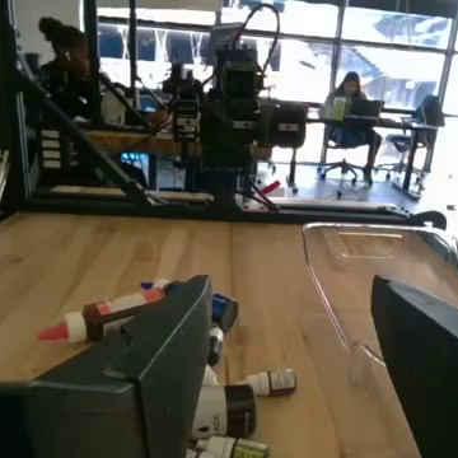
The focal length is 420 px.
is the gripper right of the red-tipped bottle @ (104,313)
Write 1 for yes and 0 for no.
1

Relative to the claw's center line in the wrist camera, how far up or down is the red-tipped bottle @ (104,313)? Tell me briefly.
Around 6.1 inches down, I think.

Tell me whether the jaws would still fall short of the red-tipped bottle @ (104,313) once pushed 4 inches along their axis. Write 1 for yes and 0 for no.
1

